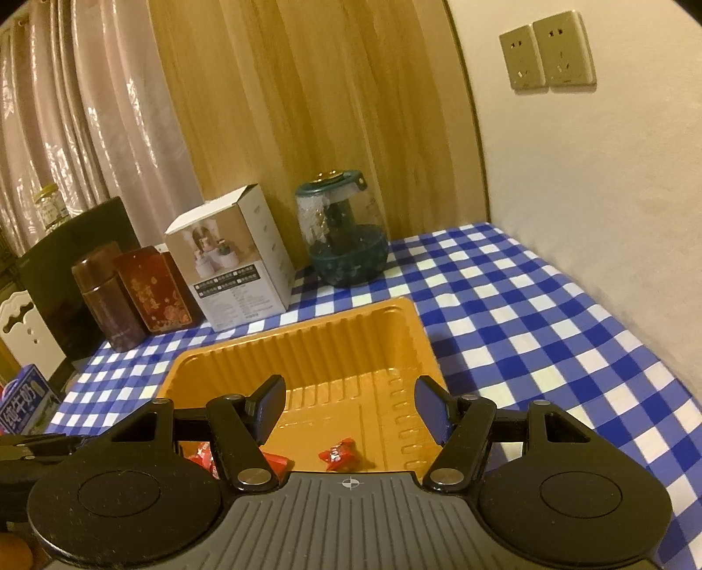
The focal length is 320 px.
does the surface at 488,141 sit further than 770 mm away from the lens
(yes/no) No.
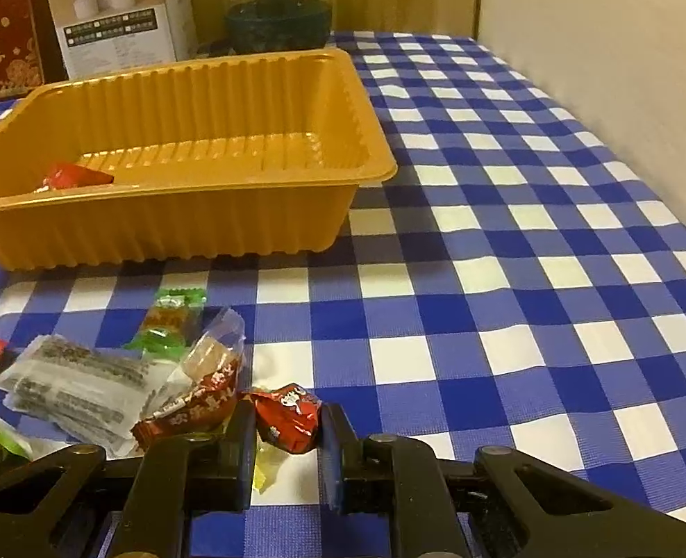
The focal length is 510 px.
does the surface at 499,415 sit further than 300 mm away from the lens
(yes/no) No.
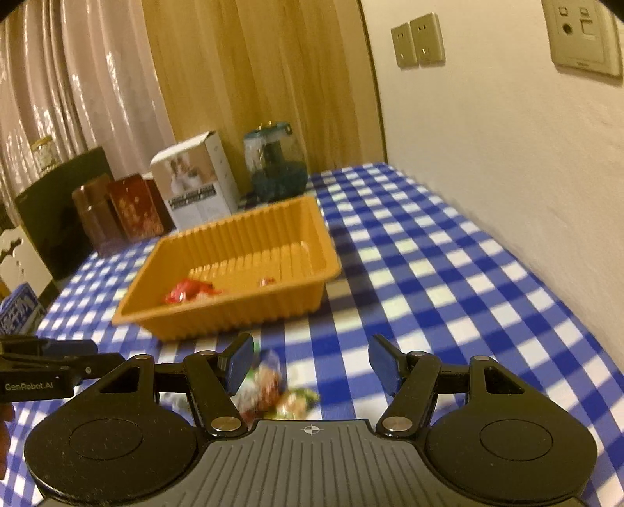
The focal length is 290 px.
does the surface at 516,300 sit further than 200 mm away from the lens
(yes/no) Yes.
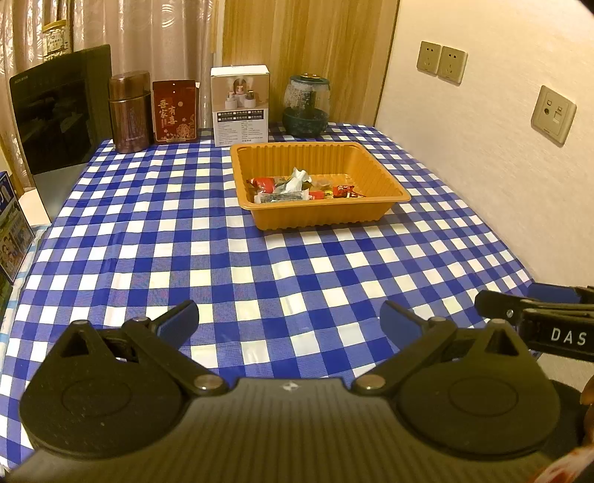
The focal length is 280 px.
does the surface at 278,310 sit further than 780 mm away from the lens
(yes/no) No.
